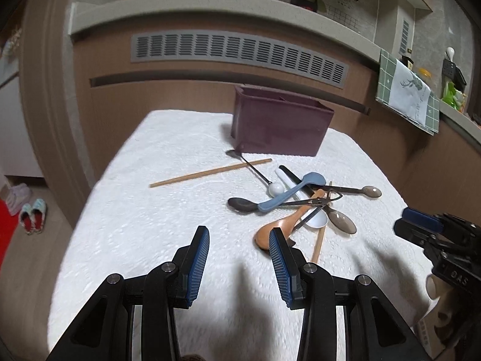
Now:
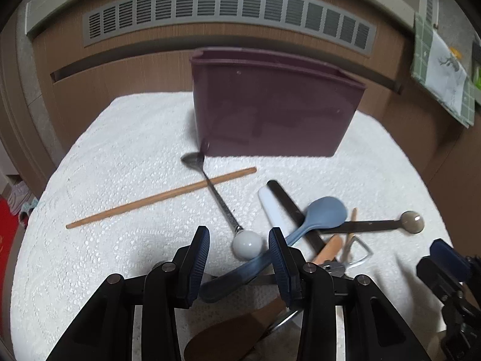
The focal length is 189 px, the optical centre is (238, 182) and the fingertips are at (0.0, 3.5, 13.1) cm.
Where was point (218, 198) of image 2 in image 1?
[255, 171]
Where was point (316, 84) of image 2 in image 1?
[305, 113]
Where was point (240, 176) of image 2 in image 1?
[263, 162]
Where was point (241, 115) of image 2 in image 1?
[264, 129]
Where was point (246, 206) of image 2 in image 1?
[269, 176]
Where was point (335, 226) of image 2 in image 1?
[320, 185]
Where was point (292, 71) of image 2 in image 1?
[293, 106]
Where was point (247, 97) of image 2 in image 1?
[268, 119]
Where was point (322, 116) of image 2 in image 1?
[308, 131]
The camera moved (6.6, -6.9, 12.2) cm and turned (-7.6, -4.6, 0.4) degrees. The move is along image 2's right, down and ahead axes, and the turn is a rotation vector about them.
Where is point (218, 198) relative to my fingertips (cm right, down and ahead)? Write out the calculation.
Match in image 1: (255, 171)
Lens distortion: small
Without the rotation = (255, 171) rotated by (7.6, 4.6, -0.4) degrees = (271, 145)
Disparity in x = 271 - 218 = 53 px
Pixels from centre = 271 - 238 = 33 px
Depth = (focal length · move right - pixels from centre · move ahead) / disparity = (189 · 6.6 - 33 · 12.2) / 53 = (1247.4 - 402.6) / 53 = 844.8 / 53 = 15.9 cm
Right of the camera = (x - centre x) · depth / focal length = (218 - 238) · 15.9 / 189 = -1.7 cm
Down from the camera = (y - centre y) · depth / focal length = (198 - 182) · 15.9 / 189 = 1.3 cm
Offset = (right, down, depth) - fingertips = (-1.7, 1.3, 15.9) - (0.0, 3.5, 13.1) = (-1.7, -2.2, 2.8) cm
Would closing now pinch that exact spot? no
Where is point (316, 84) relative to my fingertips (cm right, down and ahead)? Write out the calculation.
Match in image 1: (305, 113)
Lens distortion: large, but it has little effect on this depth
Without the rotation = (305, 113) rotated by (7.6, 4.6, -0.4) degrees = (327, 79)
Disparity in x = 327 - 316 = 11 px
Pixels from centre = 327 - 238 = 89 px
Depth = (focal length · move right - pixels from centre · move ahead) / disparity = (189 · 6.6 - 89 · 12.2) / 11 = (1247.4 - 1085.8) / 11 = 161.6 / 11 = 14.7 cm
Right of the camera ≈ 7.3 cm
Down from the camera ≈ -9.1 cm
Offset = (right, down, depth) - fingertips = (7.3, -9.1, 14.7) - (0.0, 3.5, 13.1) = (7.3, -12.6, 1.6) cm
Would closing now pinch that exact spot? no
